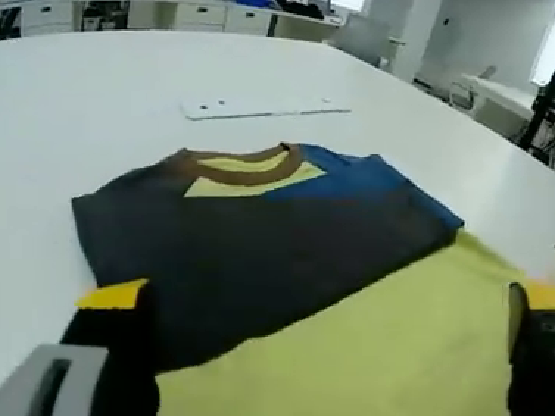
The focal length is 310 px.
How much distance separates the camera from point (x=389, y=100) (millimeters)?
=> approximately 613 millimeters
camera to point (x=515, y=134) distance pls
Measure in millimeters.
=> approximately 1740 millimeters
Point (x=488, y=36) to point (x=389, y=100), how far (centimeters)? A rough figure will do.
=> approximately 447 centimeters
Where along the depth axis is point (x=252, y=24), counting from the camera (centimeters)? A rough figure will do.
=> approximately 211 centimeters
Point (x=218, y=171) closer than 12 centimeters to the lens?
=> nope
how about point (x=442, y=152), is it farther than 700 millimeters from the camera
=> nope
